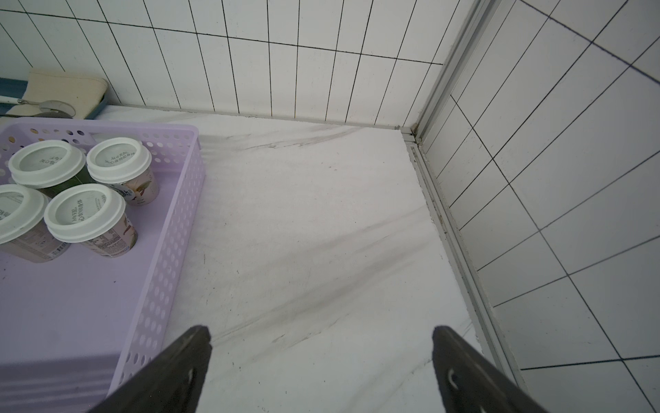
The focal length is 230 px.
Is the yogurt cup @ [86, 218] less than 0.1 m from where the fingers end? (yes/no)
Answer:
No
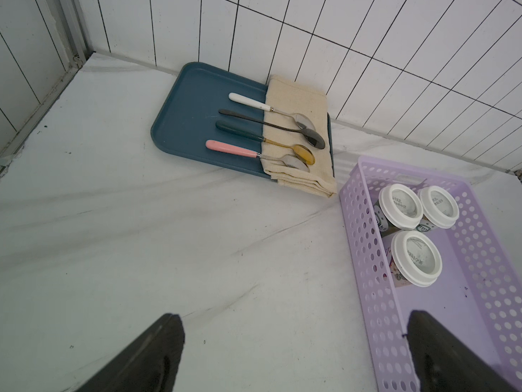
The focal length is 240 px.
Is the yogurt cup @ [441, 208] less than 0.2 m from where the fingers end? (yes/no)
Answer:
No
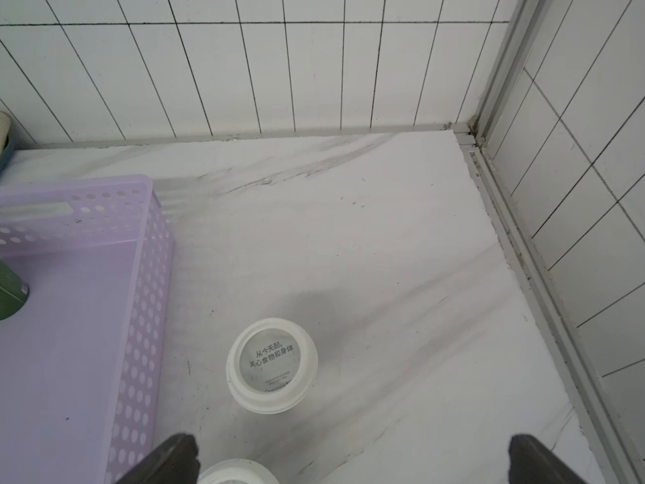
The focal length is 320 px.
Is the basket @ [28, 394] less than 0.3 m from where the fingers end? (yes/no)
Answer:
No
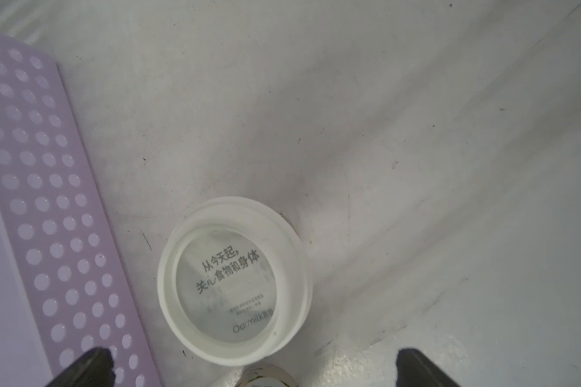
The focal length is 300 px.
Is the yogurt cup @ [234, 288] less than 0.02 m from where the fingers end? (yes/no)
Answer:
No
